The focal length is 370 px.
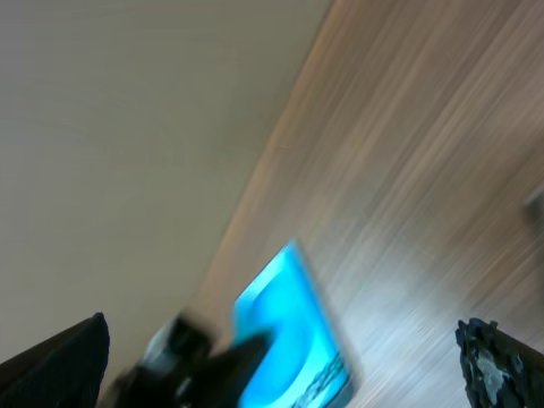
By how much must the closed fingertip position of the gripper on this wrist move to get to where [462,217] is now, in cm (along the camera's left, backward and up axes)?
(-20.1, -28.9, 2.1)

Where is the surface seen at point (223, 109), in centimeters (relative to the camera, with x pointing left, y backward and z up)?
(6.8, -52.7, 13.5)

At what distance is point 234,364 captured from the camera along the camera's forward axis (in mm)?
226

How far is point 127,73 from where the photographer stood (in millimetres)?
424

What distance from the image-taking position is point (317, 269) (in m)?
0.540

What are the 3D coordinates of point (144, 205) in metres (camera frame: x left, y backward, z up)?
(0.192, -0.563, -0.003)

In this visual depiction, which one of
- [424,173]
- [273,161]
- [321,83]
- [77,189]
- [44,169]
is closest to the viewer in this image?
[424,173]

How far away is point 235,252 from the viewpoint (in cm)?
69.6

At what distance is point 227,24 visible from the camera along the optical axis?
0.449 metres

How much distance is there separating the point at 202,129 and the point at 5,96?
0.749 feet

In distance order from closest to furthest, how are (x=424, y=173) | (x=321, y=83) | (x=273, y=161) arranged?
(x=424, y=173) < (x=321, y=83) < (x=273, y=161)

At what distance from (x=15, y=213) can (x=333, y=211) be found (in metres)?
0.408

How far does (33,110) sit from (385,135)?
402 mm

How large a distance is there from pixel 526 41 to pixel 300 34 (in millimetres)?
279

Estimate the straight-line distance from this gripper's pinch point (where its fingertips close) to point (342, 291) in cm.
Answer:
43.0

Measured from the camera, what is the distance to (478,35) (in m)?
0.372

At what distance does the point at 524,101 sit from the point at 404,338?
0.289 meters

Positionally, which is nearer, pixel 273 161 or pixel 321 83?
pixel 321 83

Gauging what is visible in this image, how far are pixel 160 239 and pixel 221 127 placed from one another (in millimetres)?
223

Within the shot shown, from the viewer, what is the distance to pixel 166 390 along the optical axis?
0.229 metres

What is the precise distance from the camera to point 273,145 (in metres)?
0.614

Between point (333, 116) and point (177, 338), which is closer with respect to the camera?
point (177, 338)

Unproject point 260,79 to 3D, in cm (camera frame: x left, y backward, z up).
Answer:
(1.7, -52.7, 17.8)

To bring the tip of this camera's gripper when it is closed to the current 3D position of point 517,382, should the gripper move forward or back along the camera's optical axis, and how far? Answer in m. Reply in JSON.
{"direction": "back", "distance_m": 0.023}

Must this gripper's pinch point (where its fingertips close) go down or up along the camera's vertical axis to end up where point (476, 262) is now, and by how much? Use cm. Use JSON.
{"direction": "down", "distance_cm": 2.6}

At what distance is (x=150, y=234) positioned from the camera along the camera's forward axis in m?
0.605

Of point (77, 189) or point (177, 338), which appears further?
point (77, 189)
